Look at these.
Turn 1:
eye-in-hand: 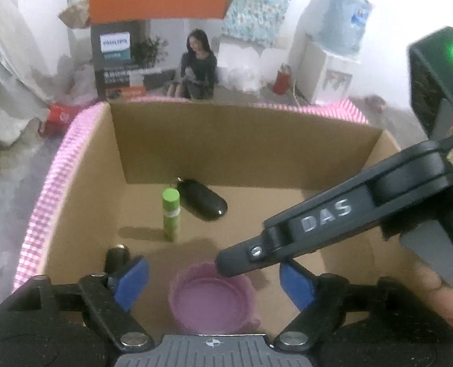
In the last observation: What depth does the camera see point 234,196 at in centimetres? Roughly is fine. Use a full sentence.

Looking through the camera, point 234,196 is about 31 centimeters away.

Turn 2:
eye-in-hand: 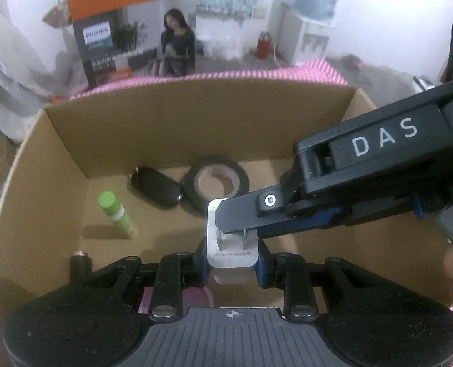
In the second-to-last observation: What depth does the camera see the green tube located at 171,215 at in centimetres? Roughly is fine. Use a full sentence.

The range from the camera to the green tube located at 171,215 is 23 centimeters.

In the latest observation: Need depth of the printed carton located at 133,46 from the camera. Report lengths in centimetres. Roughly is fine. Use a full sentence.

The range from the camera to the printed carton located at 133,46 is 67 centimeters.

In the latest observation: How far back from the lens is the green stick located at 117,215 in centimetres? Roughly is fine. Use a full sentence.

The green stick located at 117,215 appears at a camera distance of 17 centimeters.

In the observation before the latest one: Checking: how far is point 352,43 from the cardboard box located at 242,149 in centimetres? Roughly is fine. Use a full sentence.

A string stretched from point 352,43 to the cardboard box located at 242,149 would measure 139 centimeters.

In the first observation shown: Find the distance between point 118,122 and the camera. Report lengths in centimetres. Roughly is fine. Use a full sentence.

Along the camera's viewing axis, point 118,122 is 24 centimeters out.

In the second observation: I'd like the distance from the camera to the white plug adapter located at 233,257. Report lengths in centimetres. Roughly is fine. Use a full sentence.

From the look of it, the white plug adapter located at 233,257 is 11 centimeters from the camera.

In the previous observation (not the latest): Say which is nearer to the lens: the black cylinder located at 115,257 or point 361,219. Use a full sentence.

Depth-wise, of the black cylinder located at 115,257 and point 361,219, the nearer is point 361,219.

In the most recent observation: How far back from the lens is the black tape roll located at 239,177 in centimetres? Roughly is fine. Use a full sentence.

The black tape roll located at 239,177 lies at roughly 24 centimeters from the camera.

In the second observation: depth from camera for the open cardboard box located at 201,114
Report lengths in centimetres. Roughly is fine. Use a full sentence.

The z-distance from the camera to the open cardboard box located at 201,114 is 21 centimeters.

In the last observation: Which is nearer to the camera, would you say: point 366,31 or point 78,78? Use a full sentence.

Between point 366,31 and point 78,78, the one more in the foreground is point 78,78.

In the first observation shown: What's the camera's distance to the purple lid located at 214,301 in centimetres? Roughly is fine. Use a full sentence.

The distance between the camera and the purple lid located at 214,301 comes out to 21 centimeters.

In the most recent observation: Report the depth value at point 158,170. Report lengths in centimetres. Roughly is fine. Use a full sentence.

Point 158,170 has a depth from the camera of 25 centimeters.

